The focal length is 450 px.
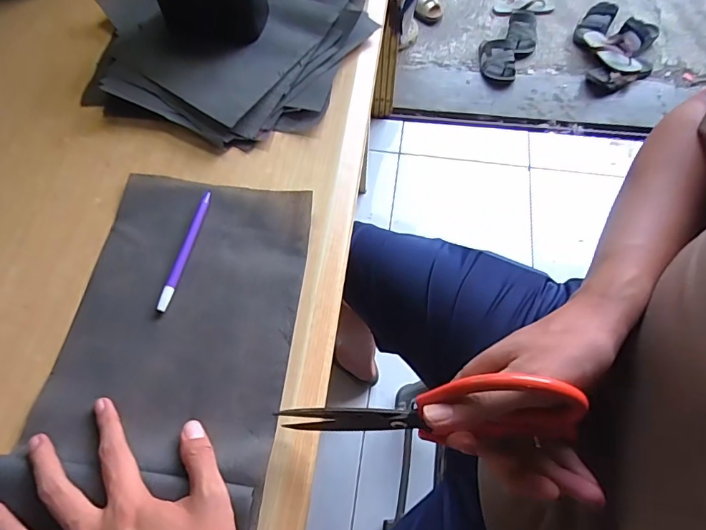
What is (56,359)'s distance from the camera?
15.35 inches

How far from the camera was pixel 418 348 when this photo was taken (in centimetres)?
60.4

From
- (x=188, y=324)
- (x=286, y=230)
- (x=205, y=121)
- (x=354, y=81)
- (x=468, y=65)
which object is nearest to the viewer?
(x=188, y=324)

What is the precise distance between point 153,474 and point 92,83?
0.45 m

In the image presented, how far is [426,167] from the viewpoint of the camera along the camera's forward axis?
1.47 m

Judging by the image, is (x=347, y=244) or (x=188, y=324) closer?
(x=188, y=324)

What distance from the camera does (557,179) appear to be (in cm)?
143.9

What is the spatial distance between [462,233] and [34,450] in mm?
1393

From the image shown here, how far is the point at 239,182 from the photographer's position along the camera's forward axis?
1.562ft

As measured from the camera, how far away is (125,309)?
41.4 cm

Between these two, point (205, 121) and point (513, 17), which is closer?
point (205, 121)

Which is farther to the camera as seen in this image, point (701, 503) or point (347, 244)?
point (347, 244)

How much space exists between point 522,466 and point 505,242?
130.8 cm

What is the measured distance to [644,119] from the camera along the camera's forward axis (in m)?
1.52

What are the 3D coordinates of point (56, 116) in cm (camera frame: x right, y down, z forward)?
(-35.3, -17.7, 52.0)

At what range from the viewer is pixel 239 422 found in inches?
14.51

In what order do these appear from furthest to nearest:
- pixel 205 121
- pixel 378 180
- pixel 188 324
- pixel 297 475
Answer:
pixel 378 180 → pixel 205 121 → pixel 188 324 → pixel 297 475

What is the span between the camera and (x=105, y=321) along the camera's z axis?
408mm

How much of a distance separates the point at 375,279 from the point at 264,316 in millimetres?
246

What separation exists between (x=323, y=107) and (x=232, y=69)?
4.86 inches

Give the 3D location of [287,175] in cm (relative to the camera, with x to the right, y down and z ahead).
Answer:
(-7.1, -9.6, 48.2)

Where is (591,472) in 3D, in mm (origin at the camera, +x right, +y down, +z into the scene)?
(154, 134, 298)

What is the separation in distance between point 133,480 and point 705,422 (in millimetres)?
352
